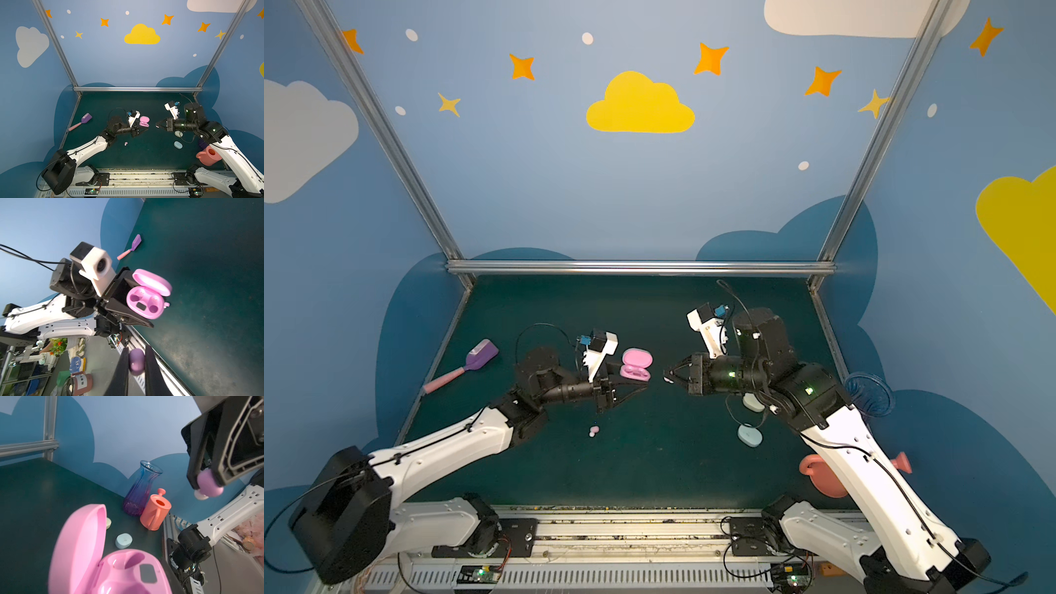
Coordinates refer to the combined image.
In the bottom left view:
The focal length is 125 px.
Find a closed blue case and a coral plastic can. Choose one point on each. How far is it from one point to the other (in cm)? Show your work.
Closed blue case: at (123, 540), depth ≈ 41.3 cm
Coral plastic can: at (155, 512), depth ≈ 49.6 cm
Gap in the image plane ≈ 14.6 cm
Depth gap = 49.6 - 41.3 = 8.3 cm
Distance = √(gap in the image plane² + depth gap²) = √(14.6² + 8.3²) = 16.8 cm
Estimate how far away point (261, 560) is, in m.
0.70
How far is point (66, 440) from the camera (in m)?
0.66
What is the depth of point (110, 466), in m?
0.67
